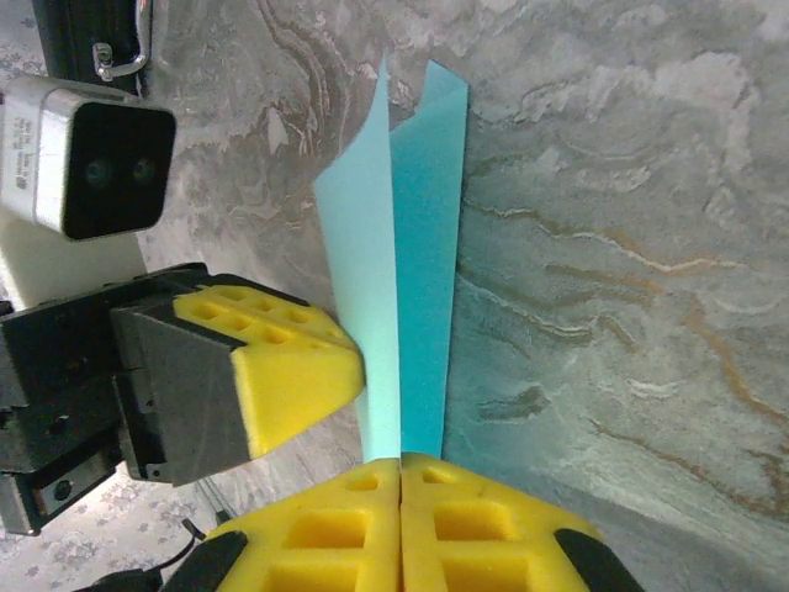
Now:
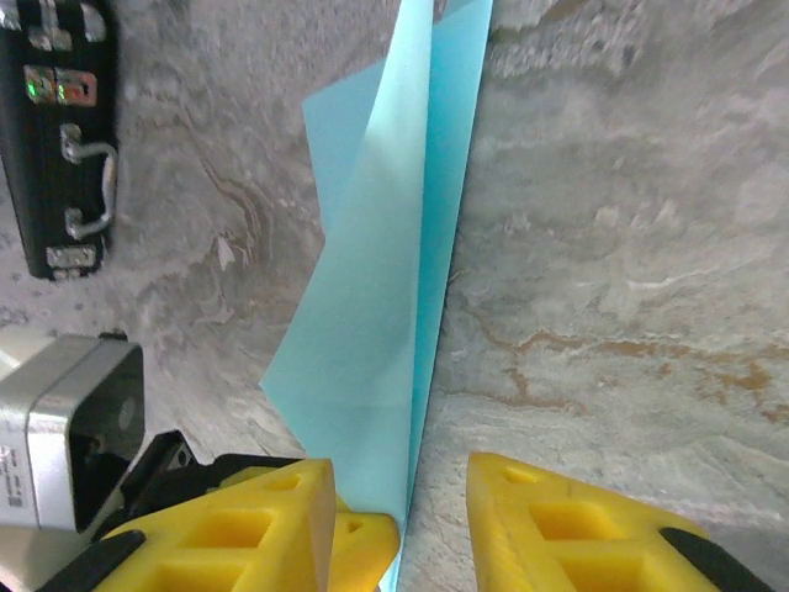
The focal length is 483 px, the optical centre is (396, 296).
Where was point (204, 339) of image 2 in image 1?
[241, 231]
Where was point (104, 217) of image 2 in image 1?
[137, 59]
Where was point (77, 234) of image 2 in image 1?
[106, 76]
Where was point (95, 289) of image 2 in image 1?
hidden
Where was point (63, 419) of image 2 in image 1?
moved
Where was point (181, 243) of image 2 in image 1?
[223, 107]
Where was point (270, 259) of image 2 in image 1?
[338, 153]
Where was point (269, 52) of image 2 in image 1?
out of view
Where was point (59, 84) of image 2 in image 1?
out of view
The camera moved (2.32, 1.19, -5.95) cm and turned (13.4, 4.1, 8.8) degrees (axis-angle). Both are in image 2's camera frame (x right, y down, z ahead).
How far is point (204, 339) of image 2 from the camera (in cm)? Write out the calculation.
In image 1: (241, 231)
Lens distortion: small
Corrected for the turn = (241, 231) rotated by (-13.4, -4.1, -8.8) degrees = (202, 372)
Shift in y = 372 - 339 = 33 px
Pixels from centre = 372 - 296 = 76 px
Depth = (focal length × move down - pixels from centre × move ahead) / shift = (483 × 1.19 - 76 × (-5.95)) / 33 = (574.77 - (-452.2)) / 33 = 1026.97 / 33 = 31.1 cm
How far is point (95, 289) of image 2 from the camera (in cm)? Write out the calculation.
In image 1: hidden, so can't triangulate
Depth by eye ≈ 63.2 cm
